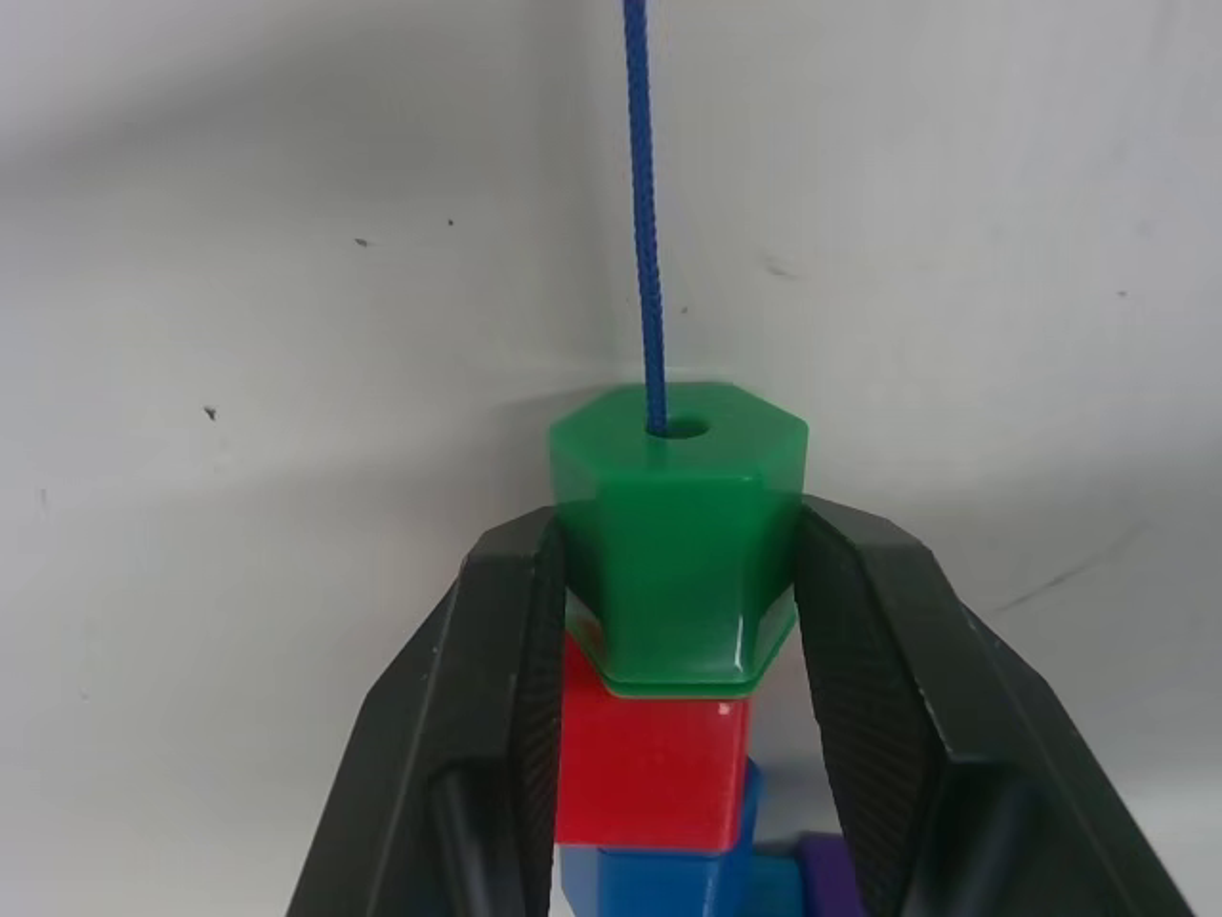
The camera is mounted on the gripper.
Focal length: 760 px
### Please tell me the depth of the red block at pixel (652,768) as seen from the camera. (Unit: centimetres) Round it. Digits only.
10

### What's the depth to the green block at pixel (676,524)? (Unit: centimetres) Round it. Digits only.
8

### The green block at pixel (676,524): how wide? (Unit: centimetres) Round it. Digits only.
3

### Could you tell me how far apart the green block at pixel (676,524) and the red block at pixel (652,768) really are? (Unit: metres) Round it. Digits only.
0.04

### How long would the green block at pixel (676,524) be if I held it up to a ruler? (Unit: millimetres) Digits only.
38

